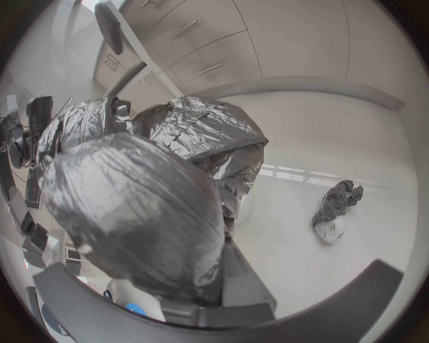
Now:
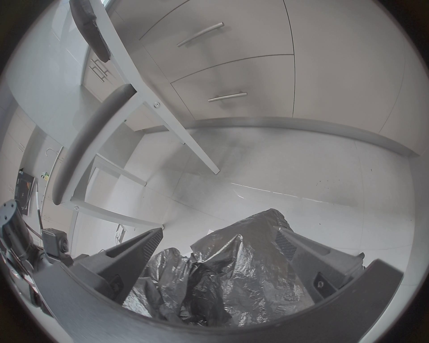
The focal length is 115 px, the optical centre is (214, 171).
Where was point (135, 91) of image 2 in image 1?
[146, 64]
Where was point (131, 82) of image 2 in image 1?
[143, 60]
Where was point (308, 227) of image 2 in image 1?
[284, 156]
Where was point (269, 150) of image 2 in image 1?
[248, 107]
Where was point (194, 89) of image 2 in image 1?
[186, 68]
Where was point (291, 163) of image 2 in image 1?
[266, 113]
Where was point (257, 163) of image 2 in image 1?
hidden
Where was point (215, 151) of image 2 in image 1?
hidden
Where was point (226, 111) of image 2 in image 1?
[212, 81]
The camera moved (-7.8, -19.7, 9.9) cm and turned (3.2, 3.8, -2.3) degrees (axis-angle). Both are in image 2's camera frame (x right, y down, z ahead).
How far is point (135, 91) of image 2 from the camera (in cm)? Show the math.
In image 1: (146, 64)
Lens distortion: too large to triangulate
Estimated depth ≈ 17.7 cm
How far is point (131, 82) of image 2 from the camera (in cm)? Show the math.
In image 1: (143, 60)
Lens distortion: too large to triangulate
Estimated depth ≈ 16.4 cm
